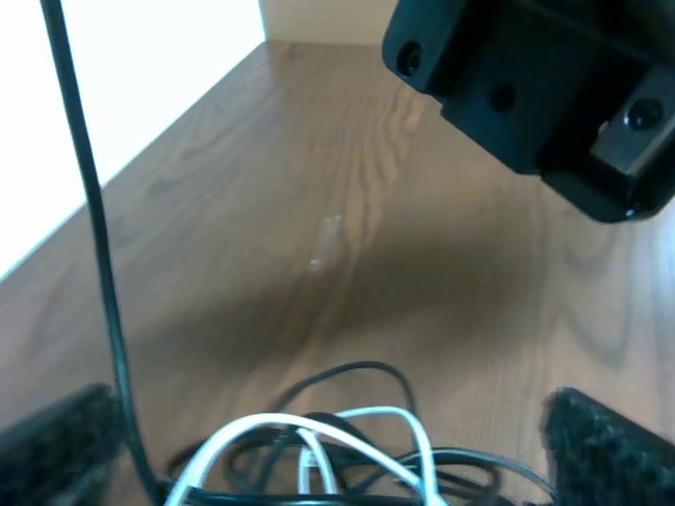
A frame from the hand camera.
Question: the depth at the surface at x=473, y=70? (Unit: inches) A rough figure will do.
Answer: about 4in

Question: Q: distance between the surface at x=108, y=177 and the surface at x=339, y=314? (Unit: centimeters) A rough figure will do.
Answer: about 36cm

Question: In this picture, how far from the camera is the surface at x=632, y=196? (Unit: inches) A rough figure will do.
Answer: about 3in

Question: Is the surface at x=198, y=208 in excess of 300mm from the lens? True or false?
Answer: true

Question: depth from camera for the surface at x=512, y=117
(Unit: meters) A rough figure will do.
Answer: about 0.10m

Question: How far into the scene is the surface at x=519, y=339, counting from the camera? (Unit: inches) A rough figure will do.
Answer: about 14in

